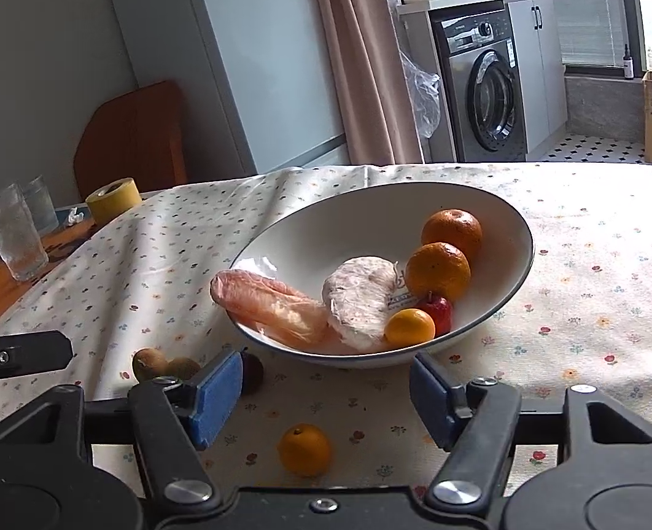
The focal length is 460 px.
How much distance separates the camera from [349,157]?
1330 millimetres

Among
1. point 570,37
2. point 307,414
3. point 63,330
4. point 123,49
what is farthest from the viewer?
point 570,37

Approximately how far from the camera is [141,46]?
47.52 inches

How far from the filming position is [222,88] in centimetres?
103.8

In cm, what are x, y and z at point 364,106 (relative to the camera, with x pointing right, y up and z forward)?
(11.3, 45.6, 126.4)

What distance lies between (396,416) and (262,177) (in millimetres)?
463

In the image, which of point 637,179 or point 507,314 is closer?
point 507,314

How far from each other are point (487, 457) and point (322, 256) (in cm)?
30.5

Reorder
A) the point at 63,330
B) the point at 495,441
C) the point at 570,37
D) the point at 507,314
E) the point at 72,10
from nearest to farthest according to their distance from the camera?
the point at 495,441 → the point at 507,314 → the point at 63,330 → the point at 72,10 → the point at 570,37

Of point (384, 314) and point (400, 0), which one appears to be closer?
point (384, 314)

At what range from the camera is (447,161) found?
1.671 m

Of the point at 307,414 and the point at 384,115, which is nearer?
the point at 307,414

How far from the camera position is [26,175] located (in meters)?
1.168

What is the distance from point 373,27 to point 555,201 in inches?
40.97

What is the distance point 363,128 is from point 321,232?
0.999 m

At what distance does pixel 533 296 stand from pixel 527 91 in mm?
2097

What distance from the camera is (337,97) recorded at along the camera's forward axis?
49.15 inches

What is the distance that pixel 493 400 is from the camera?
86mm

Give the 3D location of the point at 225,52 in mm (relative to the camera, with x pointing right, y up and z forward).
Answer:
(-238, 503, 988)

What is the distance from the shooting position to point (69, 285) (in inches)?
18.08

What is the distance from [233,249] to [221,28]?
77.0 cm

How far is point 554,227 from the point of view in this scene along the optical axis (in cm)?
33.5

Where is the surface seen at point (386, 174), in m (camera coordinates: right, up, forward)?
(0.069, 0.104, 0.514)
